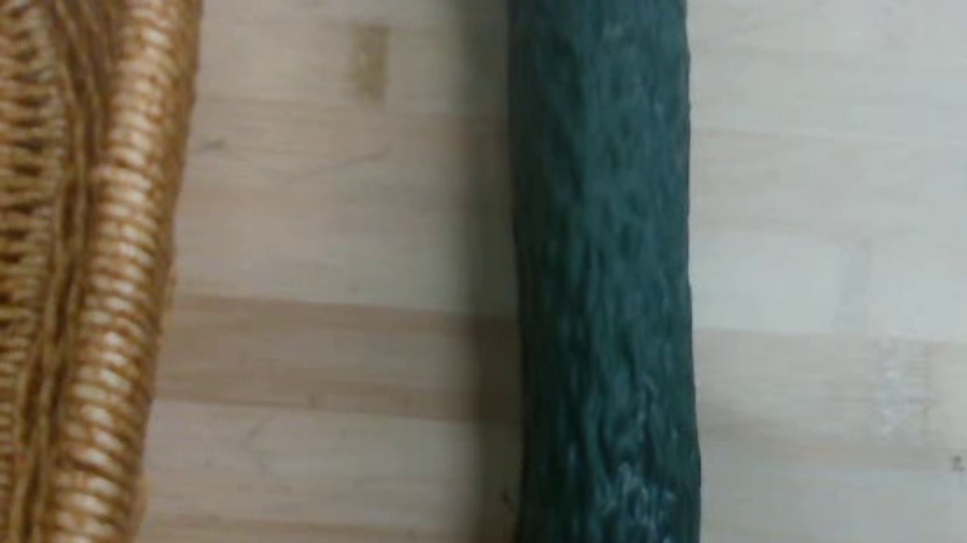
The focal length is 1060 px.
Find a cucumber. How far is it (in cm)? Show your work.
Position in the image: (605, 396)
Opposite edges: (522, 374), (692, 374)
Size in the image = 692 − 522 = 170 px
Physical size ≈ 2.8 cm
Depth = focal length × physical size ÷ size in the image = 1060 × 2.8 ÷ 170 = 17.5 cm
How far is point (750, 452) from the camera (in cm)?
22.9
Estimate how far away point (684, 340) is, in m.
0.178
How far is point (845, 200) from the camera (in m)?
0.244
